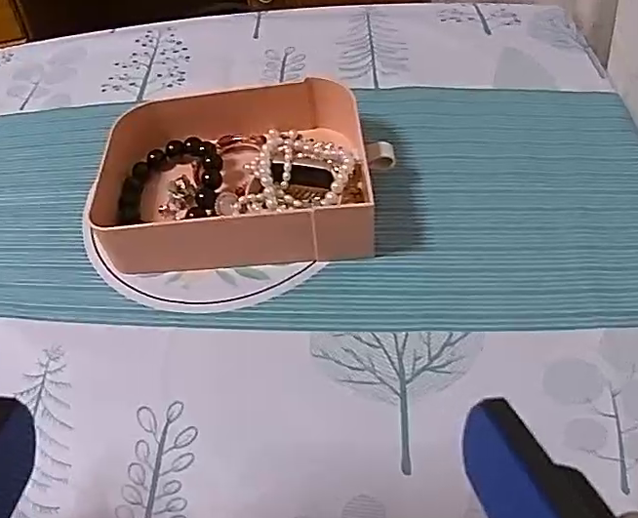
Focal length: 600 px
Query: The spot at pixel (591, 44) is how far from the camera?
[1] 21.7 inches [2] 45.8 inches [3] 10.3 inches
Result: [1]
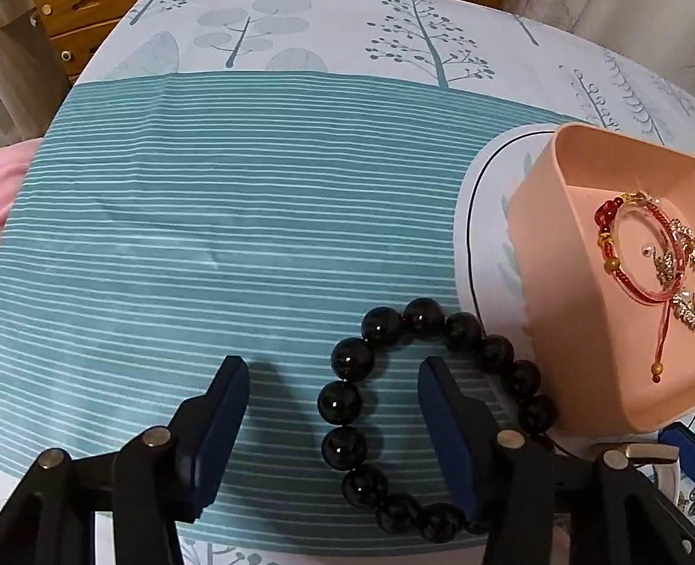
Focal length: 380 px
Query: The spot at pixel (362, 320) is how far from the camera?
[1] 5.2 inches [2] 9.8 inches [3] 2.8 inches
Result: [1]
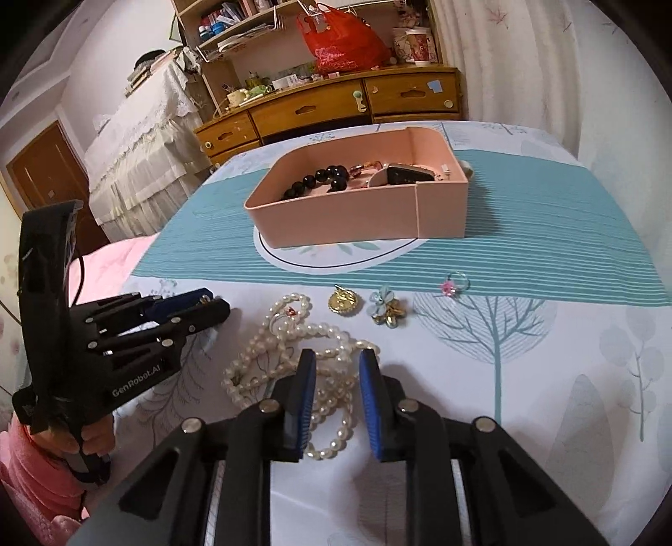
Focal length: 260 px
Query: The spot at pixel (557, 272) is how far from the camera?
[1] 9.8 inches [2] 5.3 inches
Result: [2]
